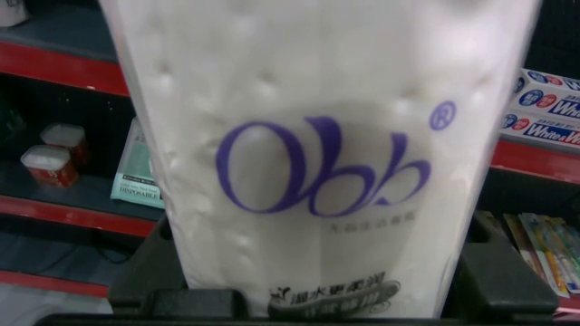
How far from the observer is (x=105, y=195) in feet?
2.399

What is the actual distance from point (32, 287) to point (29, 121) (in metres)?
0.578

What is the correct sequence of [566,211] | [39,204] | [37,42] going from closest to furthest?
1. [37,42]
2. [39,204]
3. [566,211]

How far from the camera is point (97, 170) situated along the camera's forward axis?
0.768 meters

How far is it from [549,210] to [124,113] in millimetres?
1290

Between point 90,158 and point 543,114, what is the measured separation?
3.154ft

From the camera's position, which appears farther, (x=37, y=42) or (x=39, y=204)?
(x=39, y=204)

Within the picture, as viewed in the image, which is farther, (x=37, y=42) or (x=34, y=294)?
(x=34, y=294)

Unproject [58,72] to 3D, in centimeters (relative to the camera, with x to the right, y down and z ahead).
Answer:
(-31.2, -12.4, 40.2)

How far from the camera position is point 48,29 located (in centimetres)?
42.3

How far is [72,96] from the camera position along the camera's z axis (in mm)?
742

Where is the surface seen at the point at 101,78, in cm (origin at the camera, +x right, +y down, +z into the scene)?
(-25.4, -11.6, 40.3)

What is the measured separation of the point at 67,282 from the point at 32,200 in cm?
40.8

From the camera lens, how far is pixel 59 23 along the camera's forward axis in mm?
441

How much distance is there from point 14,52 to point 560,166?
0.784 meters

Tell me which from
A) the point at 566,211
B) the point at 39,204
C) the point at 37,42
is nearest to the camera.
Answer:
the point at 37,42

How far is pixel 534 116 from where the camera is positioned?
0.410 metres

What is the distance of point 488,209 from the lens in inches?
37.31

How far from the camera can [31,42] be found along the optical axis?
395mm

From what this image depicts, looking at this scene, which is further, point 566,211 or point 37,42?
point 566,211

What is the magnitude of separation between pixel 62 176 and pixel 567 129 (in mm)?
984

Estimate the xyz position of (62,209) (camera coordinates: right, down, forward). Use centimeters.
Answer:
(-53.9, 11.1, 70.6)

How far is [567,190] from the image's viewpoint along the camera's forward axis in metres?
0.868
